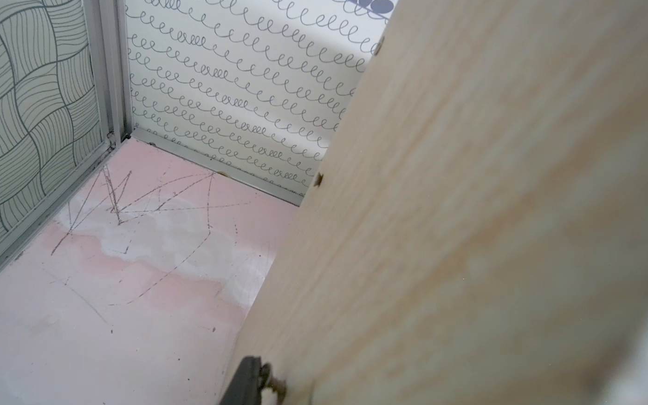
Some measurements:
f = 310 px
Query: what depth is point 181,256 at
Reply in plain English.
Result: 36.1 centimetres.
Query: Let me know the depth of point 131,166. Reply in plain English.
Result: Close to 40.6 centimetres.
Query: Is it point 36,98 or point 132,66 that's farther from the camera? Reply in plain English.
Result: My answer is point 132,66.
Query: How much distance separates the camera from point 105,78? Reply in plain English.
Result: 39.7 centimetres from the camera.
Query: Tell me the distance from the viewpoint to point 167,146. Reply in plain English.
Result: Approximately 46.9 centimetres.
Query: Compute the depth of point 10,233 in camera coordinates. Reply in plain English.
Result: Estimated at 34.2 centimetres.
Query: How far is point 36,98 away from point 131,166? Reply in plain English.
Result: Close to 12.0 centimetres.
